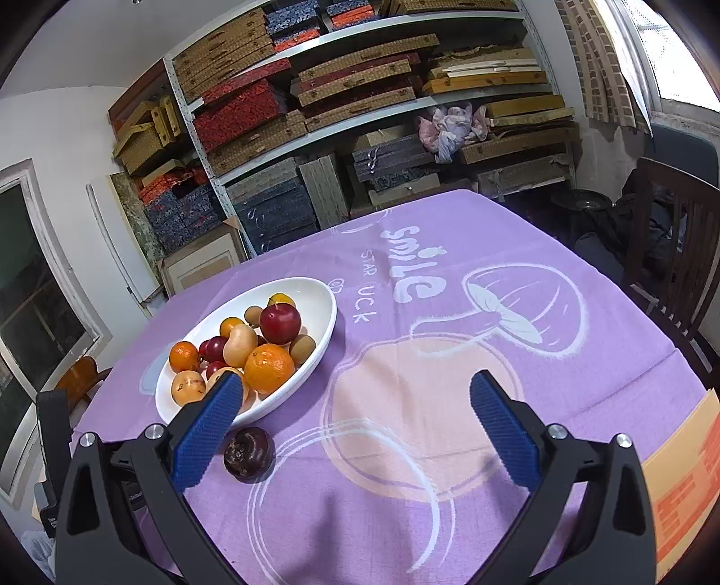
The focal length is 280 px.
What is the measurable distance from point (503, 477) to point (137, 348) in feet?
2.43

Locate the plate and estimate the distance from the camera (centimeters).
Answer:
(315, 356), 23.1 centimeters

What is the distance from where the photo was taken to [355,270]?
429 millimetres

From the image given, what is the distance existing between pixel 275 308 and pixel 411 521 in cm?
21.1

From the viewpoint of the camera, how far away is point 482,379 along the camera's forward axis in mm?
101

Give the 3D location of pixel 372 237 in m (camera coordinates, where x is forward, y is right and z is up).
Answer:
(0.523, 0.032, 0.114)

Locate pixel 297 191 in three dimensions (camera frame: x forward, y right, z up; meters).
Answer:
(1.291, -0.292, 0.525)

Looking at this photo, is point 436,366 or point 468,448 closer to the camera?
point 468,448

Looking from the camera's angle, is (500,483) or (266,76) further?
(266,76)

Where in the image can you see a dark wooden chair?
[675,252]

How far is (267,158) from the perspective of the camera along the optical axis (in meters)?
1.18

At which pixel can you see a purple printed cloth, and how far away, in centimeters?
[450, 315], 26.7 centimeters

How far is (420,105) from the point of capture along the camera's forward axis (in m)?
1.03

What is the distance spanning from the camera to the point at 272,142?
1122 millimetres

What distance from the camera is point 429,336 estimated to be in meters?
0.25

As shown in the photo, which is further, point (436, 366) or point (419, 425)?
point (436, 366)

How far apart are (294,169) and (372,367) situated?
4.117ft

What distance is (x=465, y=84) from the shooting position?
2.965ft

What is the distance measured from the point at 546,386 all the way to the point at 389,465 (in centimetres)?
12.7

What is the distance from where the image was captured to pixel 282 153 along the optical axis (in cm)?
117.0
